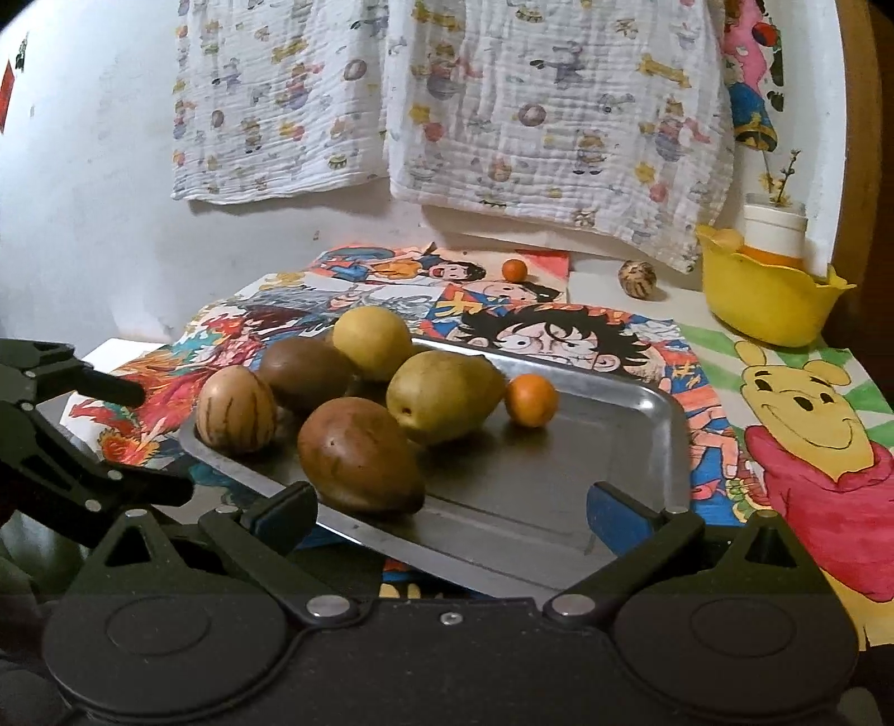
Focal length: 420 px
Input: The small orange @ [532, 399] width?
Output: 0.033 meters
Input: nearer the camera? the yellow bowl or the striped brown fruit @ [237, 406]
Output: The striped brown fruit
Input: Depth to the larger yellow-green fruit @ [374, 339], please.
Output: 0.287 meters
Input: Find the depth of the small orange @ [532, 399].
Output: 0.251 meters
